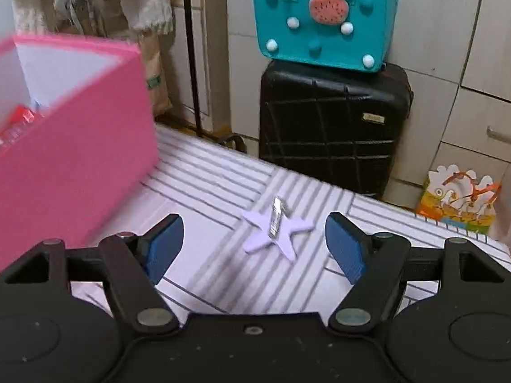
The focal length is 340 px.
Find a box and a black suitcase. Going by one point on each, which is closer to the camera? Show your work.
Box: at (46, 157), depth ≈ 17.7 cm
Black suitcase: at (330, 125), depth ≈ 78.0 cm
Depths: 17.7 < 78.0
Closer: box
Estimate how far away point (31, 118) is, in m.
0.322
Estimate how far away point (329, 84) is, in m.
0.733
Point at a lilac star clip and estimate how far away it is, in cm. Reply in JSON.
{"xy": [278, 227], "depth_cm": 25.0}
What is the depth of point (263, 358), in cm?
4.8
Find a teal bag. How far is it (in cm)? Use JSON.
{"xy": [325, 17], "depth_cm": 66.5}
